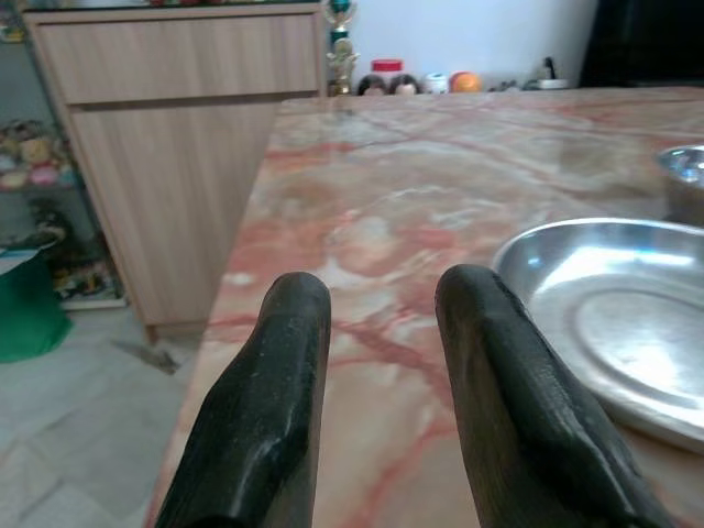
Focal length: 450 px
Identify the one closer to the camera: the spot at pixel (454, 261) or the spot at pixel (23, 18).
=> The nearer to the camera, of the spot at pixel (454, 261) and the spot at pixel (23, 18), is the spot at pixel (454, 261).
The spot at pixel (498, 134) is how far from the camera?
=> The spot at pixel (498, 134) has a depth from the camera of 620 millimetres.
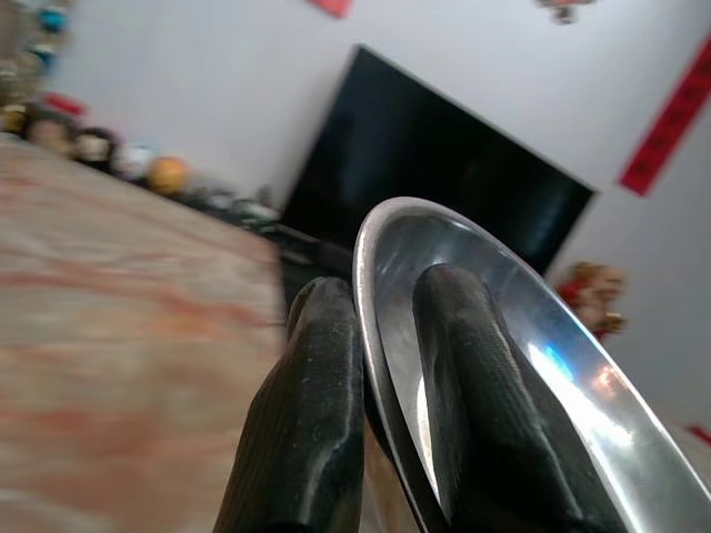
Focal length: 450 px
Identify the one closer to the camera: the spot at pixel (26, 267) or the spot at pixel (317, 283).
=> The nearer to the camera, of the spot at pixel (26, 267) and the spot at pixel (317, 283), is the spot at pixel (317, 283).
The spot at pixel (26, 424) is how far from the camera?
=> The spot at pixel (26, 424) has a depth from the camera of 278 millimetres.
